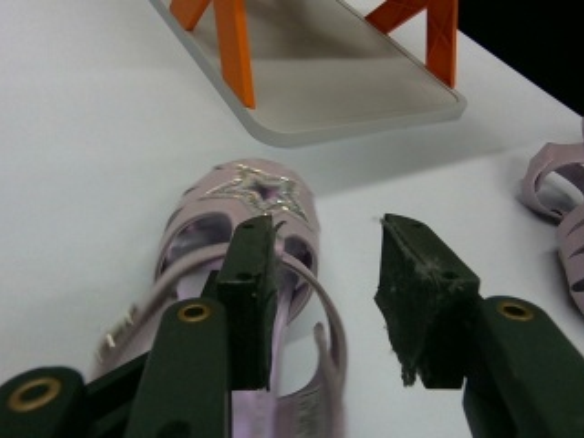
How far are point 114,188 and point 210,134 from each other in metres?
0.077

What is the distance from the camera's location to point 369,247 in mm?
234

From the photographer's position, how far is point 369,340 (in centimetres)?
19.2

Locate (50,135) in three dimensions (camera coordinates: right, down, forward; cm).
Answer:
(-13.5, -4.6, 22.2)

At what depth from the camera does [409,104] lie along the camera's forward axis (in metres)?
0.354

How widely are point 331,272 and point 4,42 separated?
264 millimetres

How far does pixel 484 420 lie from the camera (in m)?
0.067

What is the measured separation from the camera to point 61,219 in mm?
188

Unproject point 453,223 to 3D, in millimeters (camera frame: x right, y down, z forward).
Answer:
(112, 3, 272)

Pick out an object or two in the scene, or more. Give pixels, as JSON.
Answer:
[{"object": "silver star", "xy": [263, 192]}]

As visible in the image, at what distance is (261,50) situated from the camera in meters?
0.346

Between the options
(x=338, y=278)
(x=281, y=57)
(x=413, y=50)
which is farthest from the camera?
(x=413, y=50)

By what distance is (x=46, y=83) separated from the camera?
9.87 inches

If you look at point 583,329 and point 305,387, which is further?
point 583,329

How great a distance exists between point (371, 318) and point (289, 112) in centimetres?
16.0

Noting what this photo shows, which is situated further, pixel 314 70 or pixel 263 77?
pixel 314 70

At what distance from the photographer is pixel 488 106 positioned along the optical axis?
42.5cm

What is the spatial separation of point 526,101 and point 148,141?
448 millimetres
